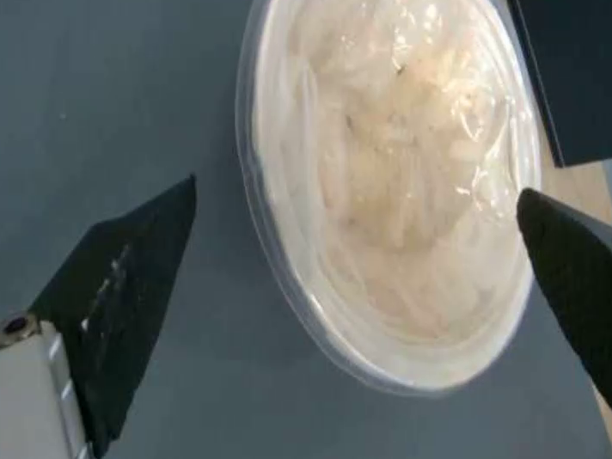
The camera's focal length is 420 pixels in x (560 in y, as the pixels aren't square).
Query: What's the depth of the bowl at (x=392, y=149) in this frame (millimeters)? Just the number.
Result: 223
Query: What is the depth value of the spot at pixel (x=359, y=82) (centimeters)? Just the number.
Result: 20.5
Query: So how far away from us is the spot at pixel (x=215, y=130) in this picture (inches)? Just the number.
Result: 7.6
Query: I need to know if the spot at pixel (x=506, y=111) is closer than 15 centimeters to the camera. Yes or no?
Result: no
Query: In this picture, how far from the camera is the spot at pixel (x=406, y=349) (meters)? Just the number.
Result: 0.156
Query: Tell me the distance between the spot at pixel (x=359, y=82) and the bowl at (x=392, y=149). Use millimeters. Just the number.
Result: 35
